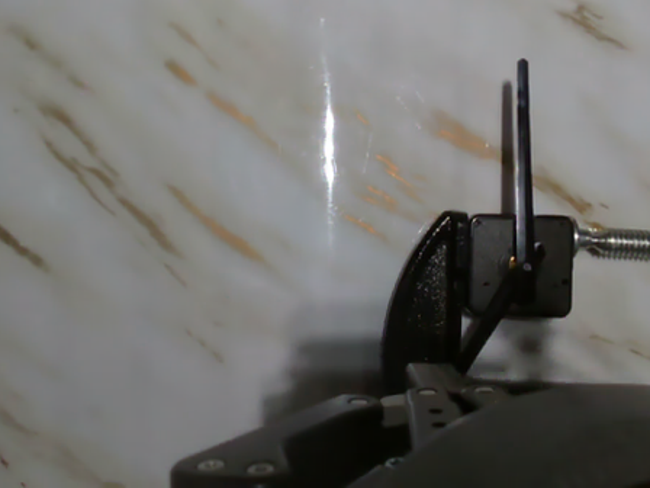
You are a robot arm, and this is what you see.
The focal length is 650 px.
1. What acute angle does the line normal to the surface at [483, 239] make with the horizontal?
About 84°.
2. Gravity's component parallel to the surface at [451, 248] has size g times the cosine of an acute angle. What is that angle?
About 58°.
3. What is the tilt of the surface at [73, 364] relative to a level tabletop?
About 0°.
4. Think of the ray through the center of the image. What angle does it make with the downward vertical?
About 1°.
